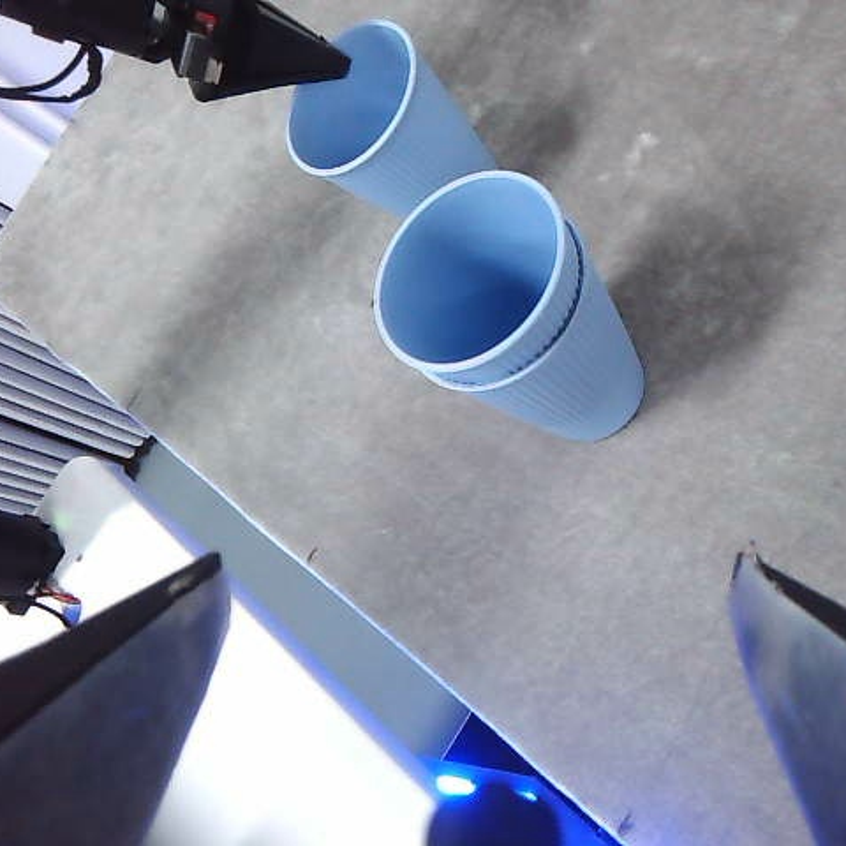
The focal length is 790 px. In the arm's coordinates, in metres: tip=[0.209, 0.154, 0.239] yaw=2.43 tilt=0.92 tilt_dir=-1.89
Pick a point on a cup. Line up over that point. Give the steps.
Cup: at (344, 136)
Spot straight below the gripper: (731, 715)
Gap right in the image: about -0.153 m
Gap up in the image: about 0.293 m
Image right, in the arm's axes = (cos(yaw), sin(yaw)) = (cos(2.43), sin(2.43)) = (-0.757, 0.653)
Image up, in the arm's axes = (-sin(yaw), cos(yaw)) = (-0.653, -0.757)
Move = gap right * image right + gap up * image up = -0.153 * (-0.757, 0.653) + 0.293 * (-0.653, -0.757) = (-0.076, -0.322) m
Goal = tip + move = (0.209, 0.154) + (-0.076, -0.322) = (0.133, -0.168) m
Length of the move = sqrt((-0.076)^2 + (-0.322)^2) = 0.331 m
Already lined up (within 0.02 m)? 0.331 >= 0.02, so no
